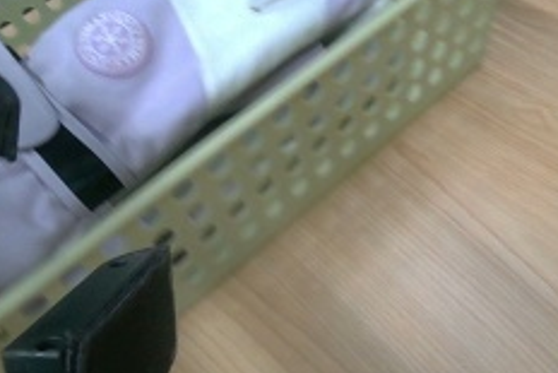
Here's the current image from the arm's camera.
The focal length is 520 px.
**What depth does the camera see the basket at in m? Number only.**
0.199

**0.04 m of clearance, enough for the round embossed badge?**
Yes.

